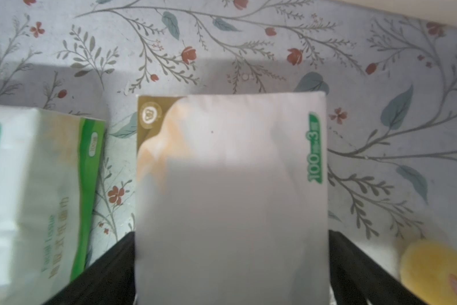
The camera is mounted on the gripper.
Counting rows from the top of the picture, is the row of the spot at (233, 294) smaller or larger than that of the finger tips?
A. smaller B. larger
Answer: B
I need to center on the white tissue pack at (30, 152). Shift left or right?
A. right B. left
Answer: B
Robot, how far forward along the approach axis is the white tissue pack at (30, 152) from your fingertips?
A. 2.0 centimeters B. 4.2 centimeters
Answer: A
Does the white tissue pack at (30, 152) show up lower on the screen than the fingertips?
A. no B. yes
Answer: A
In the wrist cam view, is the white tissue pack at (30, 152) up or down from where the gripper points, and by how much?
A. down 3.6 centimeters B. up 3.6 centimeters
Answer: B
